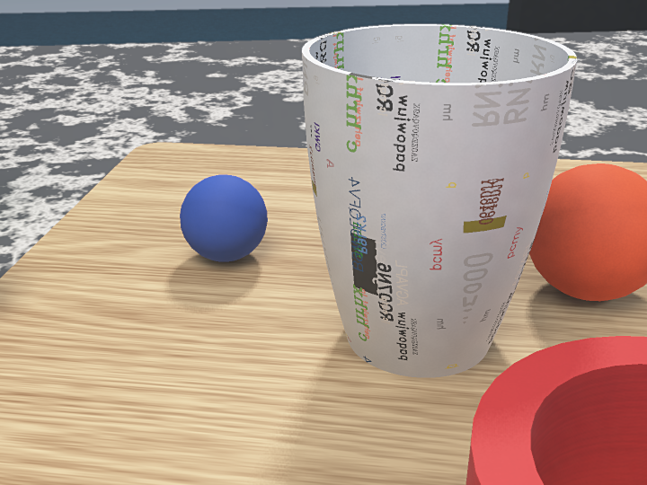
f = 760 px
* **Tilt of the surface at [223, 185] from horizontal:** 18°
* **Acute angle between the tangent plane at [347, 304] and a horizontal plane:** 77°
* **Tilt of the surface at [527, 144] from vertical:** 4°
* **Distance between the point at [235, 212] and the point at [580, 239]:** 14.2 cm
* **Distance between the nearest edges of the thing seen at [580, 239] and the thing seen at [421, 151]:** 1.9 cm
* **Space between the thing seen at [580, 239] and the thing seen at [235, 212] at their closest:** 11.4 cm
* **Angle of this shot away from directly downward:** 63°
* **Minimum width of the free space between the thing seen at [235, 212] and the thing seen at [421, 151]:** 5.1 cm
